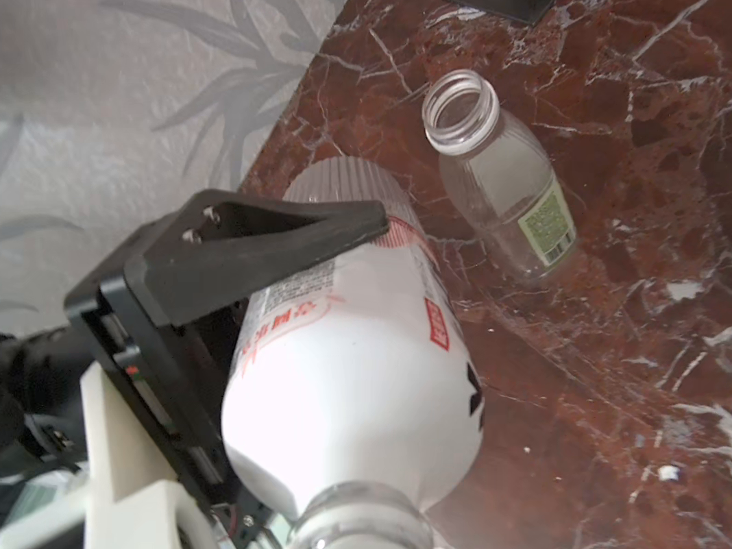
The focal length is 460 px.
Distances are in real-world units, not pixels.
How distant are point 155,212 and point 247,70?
23.7 cm

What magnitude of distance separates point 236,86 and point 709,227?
0.609 metres

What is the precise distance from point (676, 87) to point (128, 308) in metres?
0.438

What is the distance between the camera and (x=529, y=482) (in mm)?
349

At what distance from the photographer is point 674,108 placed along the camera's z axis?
0.387 m

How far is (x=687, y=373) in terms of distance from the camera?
321mm

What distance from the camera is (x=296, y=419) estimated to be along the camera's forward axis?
0.353 feet

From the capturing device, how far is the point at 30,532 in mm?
110

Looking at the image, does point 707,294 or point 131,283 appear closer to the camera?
point 131,283

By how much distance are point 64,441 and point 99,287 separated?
0.251ft

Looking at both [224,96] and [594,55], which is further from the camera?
[224,96]

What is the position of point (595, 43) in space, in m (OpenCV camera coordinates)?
(0.211, -0.196, 0.445)

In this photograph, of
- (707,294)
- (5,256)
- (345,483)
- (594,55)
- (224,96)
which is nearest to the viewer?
(345,483)

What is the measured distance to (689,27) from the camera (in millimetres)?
403

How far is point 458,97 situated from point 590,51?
0.265m

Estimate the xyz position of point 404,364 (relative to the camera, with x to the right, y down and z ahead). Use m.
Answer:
(0.009, 0.021, 0.111)

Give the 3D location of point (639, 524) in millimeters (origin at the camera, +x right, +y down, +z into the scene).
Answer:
(186, 159, 304)

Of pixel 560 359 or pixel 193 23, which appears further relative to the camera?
pixel 193 23

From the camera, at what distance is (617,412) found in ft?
1.098

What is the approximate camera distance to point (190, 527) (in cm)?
11.1

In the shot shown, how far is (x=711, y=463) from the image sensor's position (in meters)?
0.296

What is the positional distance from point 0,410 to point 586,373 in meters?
0.359

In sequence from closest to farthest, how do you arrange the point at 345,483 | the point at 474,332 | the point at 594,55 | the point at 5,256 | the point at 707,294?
the point at 345,483 → the point at 707,294 → the point at 474,332 → the point at 594,55 → the point at 5,256
